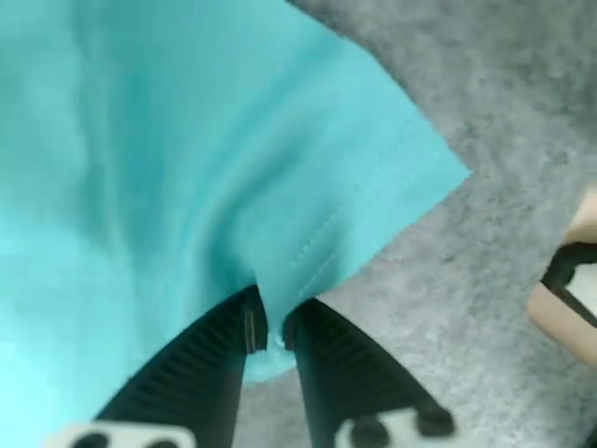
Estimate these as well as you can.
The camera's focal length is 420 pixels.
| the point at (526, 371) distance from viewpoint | 163 mm |
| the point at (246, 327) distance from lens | 115 mm |
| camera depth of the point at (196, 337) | 104 mm |
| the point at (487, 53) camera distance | 108 mm |
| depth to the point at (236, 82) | 106 mm |
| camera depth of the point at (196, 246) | 124 mm |
